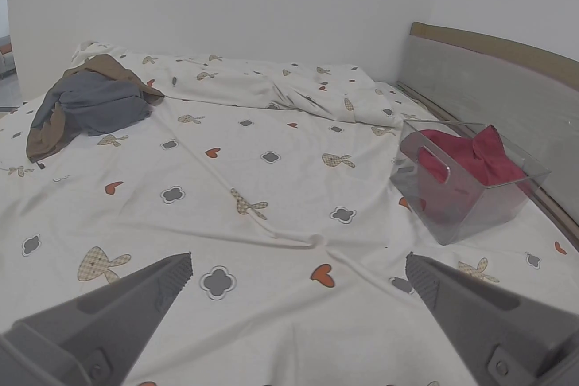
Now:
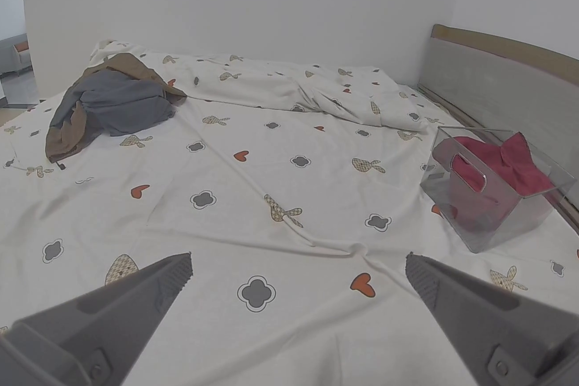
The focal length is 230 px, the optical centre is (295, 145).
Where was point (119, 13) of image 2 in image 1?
[100, 15]
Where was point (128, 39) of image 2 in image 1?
[109, 40]
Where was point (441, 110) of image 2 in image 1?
[418, 106]
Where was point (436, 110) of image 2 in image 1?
[413, 106]
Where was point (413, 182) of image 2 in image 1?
[382, 175]
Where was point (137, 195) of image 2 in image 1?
[111, 191]
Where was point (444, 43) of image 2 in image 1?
[422, 41]
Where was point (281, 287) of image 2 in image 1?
[242, 276]
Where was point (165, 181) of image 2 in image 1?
[137, 178]
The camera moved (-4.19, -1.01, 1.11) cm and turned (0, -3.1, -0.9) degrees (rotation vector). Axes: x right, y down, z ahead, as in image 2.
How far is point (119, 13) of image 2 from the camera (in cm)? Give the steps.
Match in image 1: (100, 15)
Lens distortion: too large to triangulate
Depth ≈ 106.2 cm
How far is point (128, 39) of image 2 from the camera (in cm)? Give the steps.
Match in image 1: (109, 40)
Lens distortion: too large to triangulate
Depth ≈ 114.6 cm
